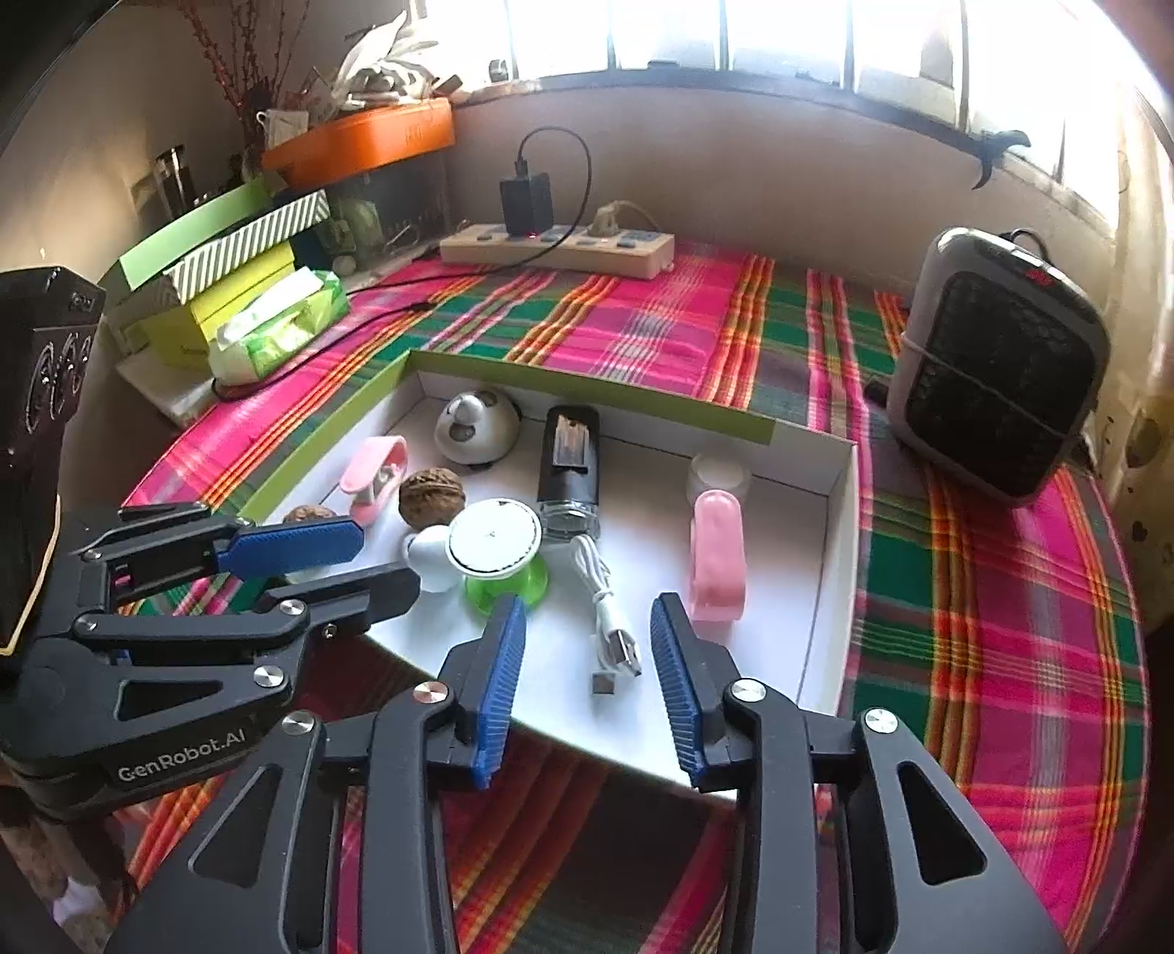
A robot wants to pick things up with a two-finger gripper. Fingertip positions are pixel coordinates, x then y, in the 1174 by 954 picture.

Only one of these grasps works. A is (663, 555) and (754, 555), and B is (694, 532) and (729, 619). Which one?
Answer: A

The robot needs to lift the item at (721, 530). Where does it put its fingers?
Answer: [[659, 571], [761, 575]]

